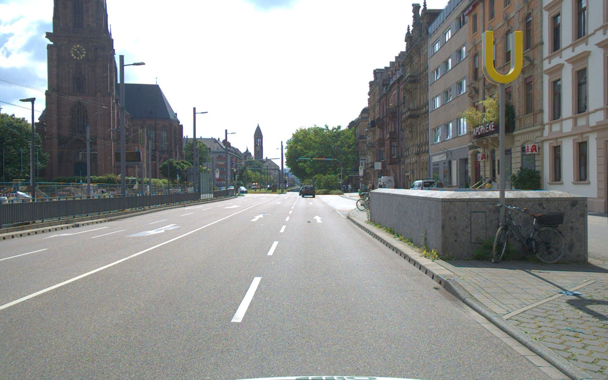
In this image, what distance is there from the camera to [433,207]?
446 inches

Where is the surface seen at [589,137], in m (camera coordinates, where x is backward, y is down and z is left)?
(-25.08, -2.31, -13.75)

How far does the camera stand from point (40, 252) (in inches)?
506

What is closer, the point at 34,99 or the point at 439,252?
the point at 439,252

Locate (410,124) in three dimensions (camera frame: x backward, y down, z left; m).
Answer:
(-63.77, -7.38, -12.62)

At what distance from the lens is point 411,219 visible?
13.6 metres

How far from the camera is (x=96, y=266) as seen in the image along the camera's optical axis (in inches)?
396

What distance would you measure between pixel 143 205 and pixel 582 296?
29688 millimetres

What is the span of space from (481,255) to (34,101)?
707 inches

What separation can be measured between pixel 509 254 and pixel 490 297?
3.72 meters

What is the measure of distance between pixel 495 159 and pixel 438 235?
28506 mm

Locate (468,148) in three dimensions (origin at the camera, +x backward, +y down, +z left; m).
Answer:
(-42.94, -3.09, -13.40)

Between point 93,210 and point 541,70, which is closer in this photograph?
point 93,210

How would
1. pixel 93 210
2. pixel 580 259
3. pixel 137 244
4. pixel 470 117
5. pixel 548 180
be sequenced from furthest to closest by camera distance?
pixel 470 117 > pixel 548 180 > pixel 93 210 > pixel 137 244 > pixel 580 259

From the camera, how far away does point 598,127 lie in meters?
23.7

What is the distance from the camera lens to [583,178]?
1024 inches

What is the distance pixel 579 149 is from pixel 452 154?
21607 mm

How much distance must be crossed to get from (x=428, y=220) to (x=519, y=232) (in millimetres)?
2678

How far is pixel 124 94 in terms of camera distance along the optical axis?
30.3 metres

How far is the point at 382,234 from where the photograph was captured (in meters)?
15.8

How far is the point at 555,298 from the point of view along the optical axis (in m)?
7.03

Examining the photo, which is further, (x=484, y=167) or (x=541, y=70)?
(x=484, y=167)

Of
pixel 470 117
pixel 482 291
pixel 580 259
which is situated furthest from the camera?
pixel 470 117
